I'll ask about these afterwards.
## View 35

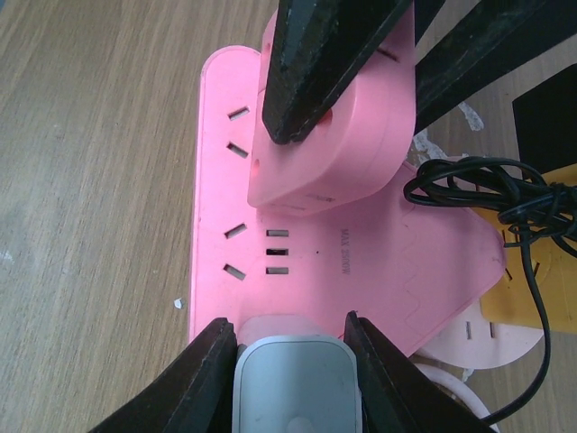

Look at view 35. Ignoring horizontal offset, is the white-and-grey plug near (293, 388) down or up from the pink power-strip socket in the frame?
down
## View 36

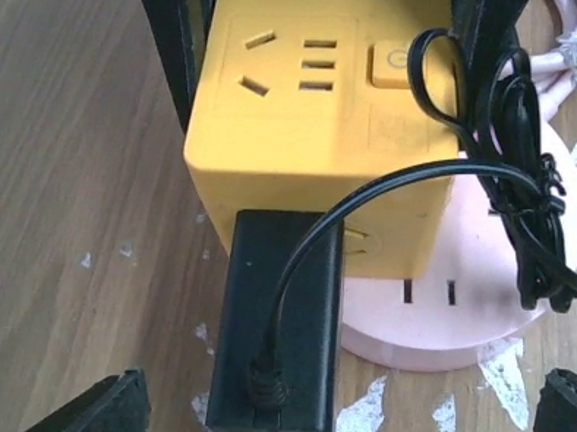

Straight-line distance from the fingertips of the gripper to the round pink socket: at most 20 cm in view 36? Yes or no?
yes
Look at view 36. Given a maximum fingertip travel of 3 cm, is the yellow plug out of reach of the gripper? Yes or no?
yes
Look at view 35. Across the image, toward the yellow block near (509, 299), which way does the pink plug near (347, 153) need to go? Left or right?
right
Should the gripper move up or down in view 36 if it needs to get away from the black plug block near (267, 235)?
down
